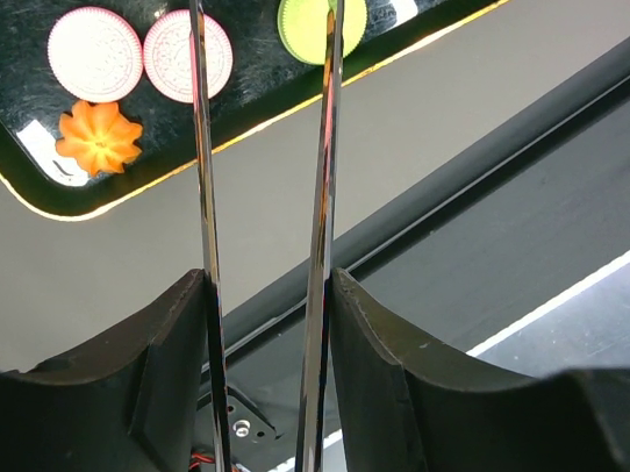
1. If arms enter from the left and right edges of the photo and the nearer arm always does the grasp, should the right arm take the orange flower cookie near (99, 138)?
No
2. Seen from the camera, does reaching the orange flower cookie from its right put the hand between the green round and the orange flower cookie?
Yes
